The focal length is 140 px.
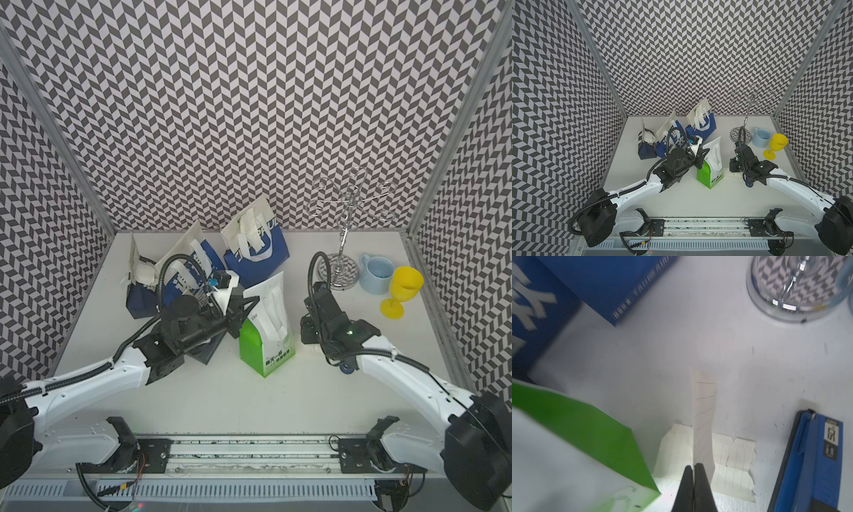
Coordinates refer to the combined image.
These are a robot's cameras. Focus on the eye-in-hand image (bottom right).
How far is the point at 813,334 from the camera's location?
210 millimetres

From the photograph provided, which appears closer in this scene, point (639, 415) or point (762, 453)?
point (762, 453)

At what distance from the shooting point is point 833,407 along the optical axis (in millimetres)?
186

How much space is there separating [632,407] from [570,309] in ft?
0.695

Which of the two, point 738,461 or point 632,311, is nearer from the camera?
point 738,461

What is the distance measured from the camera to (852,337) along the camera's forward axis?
0.201 m

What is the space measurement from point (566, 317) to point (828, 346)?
1.428ft

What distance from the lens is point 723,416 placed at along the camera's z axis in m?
0.203

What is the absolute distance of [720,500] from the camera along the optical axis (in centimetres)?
18.1

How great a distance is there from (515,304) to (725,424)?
0.342 meters

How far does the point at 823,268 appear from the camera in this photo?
210 mm

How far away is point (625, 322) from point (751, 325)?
0.218 metres

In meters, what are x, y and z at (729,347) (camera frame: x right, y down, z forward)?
(0.074, -0.054, 0.225)

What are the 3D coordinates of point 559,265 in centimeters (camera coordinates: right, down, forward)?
(-14.9, -13.4, 18.0)

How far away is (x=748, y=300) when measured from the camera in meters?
0.236

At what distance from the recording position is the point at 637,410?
22.6 cm

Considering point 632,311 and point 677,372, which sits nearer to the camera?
point 677,372
